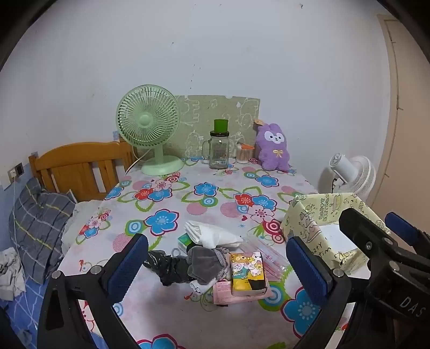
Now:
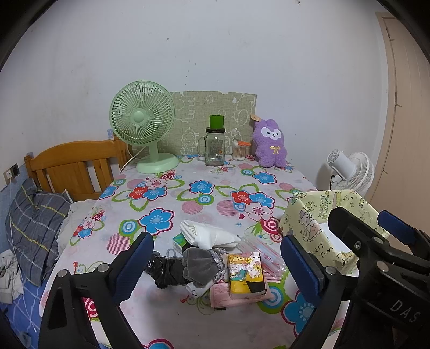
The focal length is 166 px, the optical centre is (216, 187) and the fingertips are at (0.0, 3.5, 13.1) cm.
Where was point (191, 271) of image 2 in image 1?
[196, 269]
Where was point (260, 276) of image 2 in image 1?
[261, 274]
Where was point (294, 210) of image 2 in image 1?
[294, 212]
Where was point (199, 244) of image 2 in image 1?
[203, 244]
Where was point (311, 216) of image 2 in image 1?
[311, 218]
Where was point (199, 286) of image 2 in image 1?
[203, 283]
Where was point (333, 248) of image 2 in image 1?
[331, 248]
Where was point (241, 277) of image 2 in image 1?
[243, 276]
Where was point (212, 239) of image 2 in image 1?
[216, 239]
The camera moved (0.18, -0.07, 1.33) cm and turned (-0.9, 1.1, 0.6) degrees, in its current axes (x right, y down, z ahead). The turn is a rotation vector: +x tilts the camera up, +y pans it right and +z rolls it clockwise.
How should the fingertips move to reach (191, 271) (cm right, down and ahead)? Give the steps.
In image 1: (196, 269)
Lens distortion: too large to triangulate
Estimated depth ≈ 19.3 cm
Right of the camera ≈ -3.2 cm
Down from the camera ≈ 10.9 cm
Offset = (right, down, depth) − fingertips = (-3.2, 10.9, 19.3) − (0.0, 3.5, 13.1) = (-3.2, 7.4, 6.2) cm
Between the fingers? no
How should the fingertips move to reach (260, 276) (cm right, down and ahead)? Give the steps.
In image 1: (261, 274)
Lens distortion: too large to triangulate
Estimated depth ≈ 20.8 cm
Right of the camera ≈ 6.3 cm
Down from the camera ≈ 12.7 cm
Offset = (right, down, depth) − fingertips = (6.3, 12.7, 20.8) − (0.0, 3.5, 13.1) = (6.3, 9.2, 7.7) cm
Between the fingers? no
